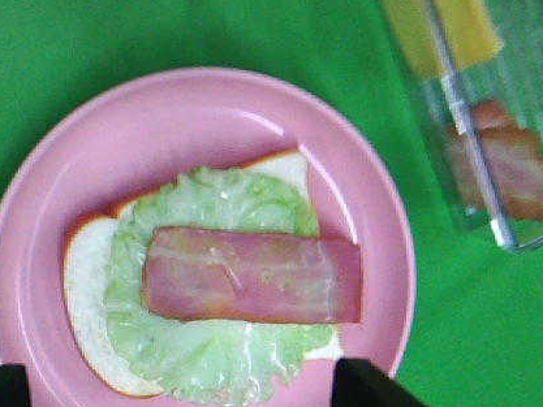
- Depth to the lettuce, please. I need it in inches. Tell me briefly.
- About 12.7 inches from the camera.
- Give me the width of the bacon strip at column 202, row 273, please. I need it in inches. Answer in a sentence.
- I'd put it at 1.7 inches.
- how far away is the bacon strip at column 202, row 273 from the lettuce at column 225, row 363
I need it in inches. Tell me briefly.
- Somewhere around 1.9 inches.
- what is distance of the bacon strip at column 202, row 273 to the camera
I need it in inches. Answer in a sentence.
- It's roughly 12.2 inches from the lens.
